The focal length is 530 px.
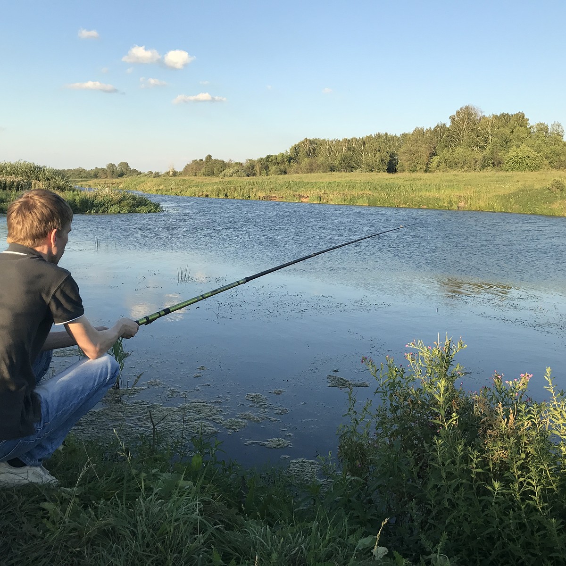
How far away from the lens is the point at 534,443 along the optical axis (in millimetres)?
2721

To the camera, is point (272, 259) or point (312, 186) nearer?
point (272, 259)

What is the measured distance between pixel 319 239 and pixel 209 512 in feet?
44.1

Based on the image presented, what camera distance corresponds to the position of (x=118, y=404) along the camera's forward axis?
429 centimetres

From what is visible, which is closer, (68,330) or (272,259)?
(68,330)

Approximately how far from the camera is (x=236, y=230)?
706 inches

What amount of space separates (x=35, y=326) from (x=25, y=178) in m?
24.3

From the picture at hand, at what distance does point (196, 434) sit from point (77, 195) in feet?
65.6

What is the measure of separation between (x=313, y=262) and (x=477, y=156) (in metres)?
46.7

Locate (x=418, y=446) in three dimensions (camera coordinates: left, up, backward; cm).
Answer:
(-78, -94, -305)

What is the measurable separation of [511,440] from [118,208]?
2189cm

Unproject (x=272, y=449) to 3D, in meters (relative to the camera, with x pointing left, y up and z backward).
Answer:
(0.07, -1.17, -3.72)

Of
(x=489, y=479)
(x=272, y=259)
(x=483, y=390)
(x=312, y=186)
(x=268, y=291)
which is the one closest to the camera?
(x=489, y=479)

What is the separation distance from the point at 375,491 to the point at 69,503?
171 cm

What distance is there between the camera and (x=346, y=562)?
222 cm

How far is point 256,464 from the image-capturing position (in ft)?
11.5

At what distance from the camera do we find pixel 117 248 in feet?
41.6

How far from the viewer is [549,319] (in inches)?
292

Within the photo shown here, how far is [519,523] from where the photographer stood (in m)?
2.66

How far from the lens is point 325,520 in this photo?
2.65m

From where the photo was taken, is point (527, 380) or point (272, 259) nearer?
point (527, 380)

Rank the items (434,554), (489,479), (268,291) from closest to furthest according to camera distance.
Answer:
1. (434,554)
2. (489,479)
3. (268,291)

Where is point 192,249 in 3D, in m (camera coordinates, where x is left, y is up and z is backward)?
(2.27, 0.85, -13.30)
